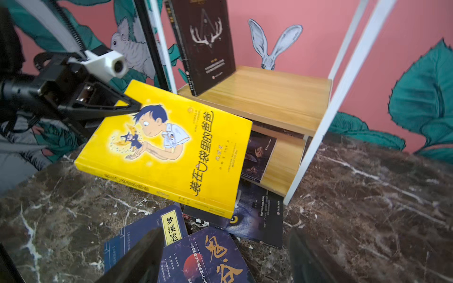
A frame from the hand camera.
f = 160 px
What is the real-world size of the yellow book near (172, 149) at its longest? Measure in meters.
~0.21 m
Could you tell me the width of the yellow book near (172, 149)? Measure in meters.
~0.15 m
Is the black-covered book near (199, 18) or the yellow label near (170, 224) the nearer one?
The black-covered book
Say how far the yellow label near (170, 224) is from the yellow book near (172, 149). Measure in meters.
~0.19 m
